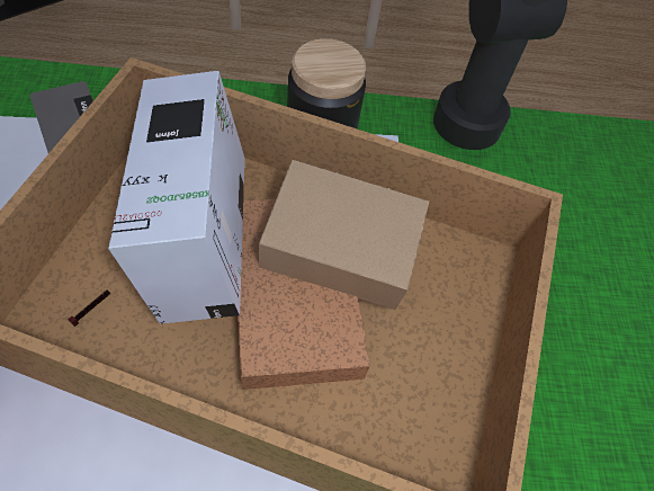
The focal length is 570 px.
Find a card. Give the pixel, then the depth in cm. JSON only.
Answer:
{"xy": [60, 109], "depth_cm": 55.3}

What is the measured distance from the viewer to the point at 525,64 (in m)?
1.651

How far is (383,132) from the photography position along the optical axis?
582mm

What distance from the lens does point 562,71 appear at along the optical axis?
1.650 meters

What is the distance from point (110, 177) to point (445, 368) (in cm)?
33.3

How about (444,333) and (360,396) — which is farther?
(444,333)

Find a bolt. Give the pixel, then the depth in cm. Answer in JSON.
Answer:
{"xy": [88, 309], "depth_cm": 43.5}

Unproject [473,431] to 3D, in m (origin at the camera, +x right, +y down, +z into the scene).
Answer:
(0.107, 0.136, 0.417)

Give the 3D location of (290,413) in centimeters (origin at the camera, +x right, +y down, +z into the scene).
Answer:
(-2.6, 12.2, 41.1)

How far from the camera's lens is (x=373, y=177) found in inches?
19.71

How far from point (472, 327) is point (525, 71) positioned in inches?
54.09

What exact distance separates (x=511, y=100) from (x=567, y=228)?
112.6cm

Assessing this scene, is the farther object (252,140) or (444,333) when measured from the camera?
(252,140)

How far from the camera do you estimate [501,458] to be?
0.355 metres

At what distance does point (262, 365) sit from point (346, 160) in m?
0.194

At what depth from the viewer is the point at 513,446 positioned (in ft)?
1.120

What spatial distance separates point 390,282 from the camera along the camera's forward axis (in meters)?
0.402

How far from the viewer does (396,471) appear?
0.396 meters

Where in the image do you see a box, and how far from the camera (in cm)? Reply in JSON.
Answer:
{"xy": [343, 234], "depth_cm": 41.5}
